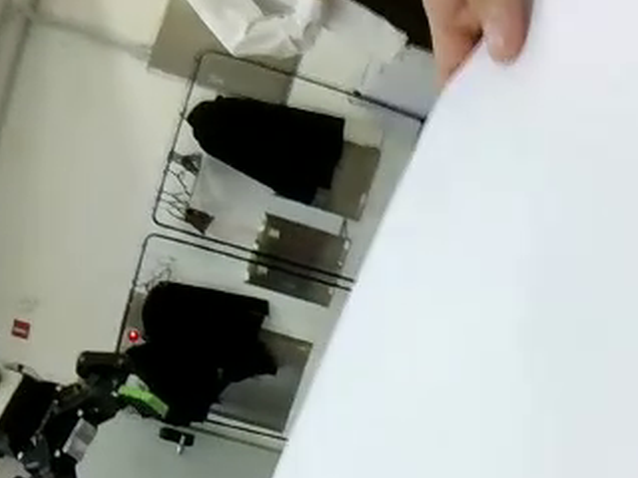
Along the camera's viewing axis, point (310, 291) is three hundred sixty centimetres out.
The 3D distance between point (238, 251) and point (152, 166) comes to sixty centimetres.
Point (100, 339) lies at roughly three hundred fifty-nine centimetres from the camera.
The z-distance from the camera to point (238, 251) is three hundred fifty-six centimetres.
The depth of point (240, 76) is three hundred forty centimetres.
